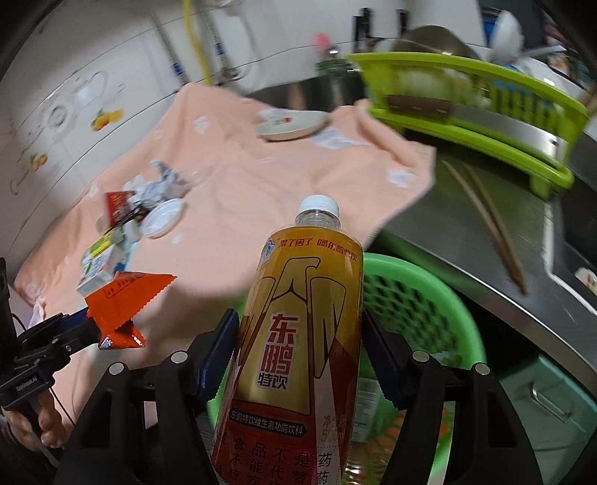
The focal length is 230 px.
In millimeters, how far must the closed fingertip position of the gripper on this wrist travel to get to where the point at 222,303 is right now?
133

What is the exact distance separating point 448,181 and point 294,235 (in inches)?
10.74

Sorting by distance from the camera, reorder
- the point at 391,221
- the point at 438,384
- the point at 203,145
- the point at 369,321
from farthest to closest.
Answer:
the point at 203,145, the point at 391,221, the point at 369,321, the point at 438,384

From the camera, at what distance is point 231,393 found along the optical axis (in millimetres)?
82

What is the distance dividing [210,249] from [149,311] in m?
0.114

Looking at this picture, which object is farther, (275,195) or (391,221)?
(275,195)

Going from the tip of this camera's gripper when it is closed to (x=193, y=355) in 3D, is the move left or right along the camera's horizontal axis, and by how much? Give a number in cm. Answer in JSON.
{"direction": "left", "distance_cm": 4.2}

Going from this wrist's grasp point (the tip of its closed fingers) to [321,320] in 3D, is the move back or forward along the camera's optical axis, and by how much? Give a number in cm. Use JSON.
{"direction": "back", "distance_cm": 3.5}

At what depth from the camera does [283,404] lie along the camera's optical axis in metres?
0.073

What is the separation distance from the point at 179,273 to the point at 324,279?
0.753 ft

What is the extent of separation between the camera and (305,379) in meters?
0.080

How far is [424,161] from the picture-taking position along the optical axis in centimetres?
26.4

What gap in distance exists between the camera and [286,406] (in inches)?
2.88

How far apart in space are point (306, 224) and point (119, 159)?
0.622 metres

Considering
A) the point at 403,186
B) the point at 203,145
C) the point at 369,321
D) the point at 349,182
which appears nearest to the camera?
the point at 369,321

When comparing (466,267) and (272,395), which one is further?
(466,267)

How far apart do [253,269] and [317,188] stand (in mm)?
131

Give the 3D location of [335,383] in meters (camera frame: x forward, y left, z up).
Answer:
(0.083, -0.016, -0.053)

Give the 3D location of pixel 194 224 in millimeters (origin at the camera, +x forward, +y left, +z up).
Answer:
(331, 161, 45)

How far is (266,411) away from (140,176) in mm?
646

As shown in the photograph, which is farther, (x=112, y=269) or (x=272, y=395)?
(x=112, y=269)

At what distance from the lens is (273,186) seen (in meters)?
0.327

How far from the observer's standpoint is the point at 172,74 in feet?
1.396

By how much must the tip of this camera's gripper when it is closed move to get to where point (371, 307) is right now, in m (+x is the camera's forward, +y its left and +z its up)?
(0.169, -0.101, -0.038)

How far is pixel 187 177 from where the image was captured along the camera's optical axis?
47.9 centimetres

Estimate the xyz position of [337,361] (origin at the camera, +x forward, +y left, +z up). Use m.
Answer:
(0.087, -0.016, -0.045)

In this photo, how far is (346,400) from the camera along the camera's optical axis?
0.083 m
